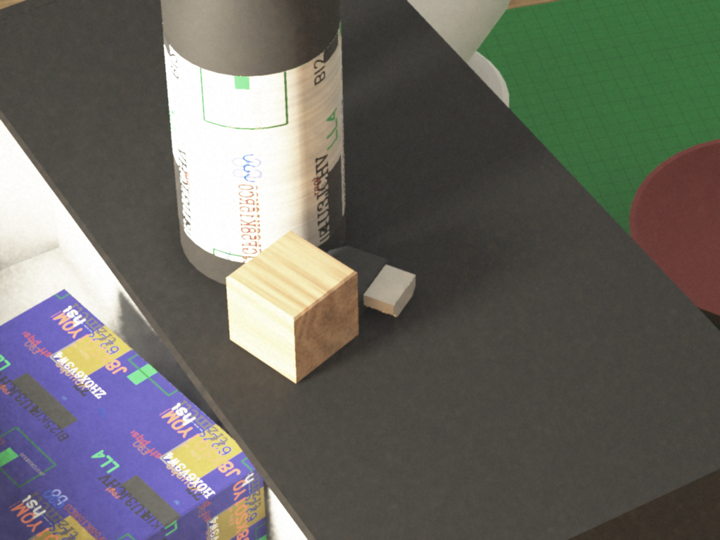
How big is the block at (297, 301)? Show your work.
True size: about 5.4 cm
Edge pixels: (241, 346), (344, 265)
Size in the image = sqrt((344 - 241)^2 + (346 - 265)^2) = 131 px
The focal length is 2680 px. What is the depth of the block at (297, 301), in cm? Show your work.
Depth = focal length * true size / size in the image = 2680 * 5.4 / 131 = 110.5 cm
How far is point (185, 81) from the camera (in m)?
1.009
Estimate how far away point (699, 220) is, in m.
1.488
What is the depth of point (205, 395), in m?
1.035
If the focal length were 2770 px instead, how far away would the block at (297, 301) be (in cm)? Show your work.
Depth = focal length * true size / size in the image = 2770 * 5.4 / 131 = 114.2 cm
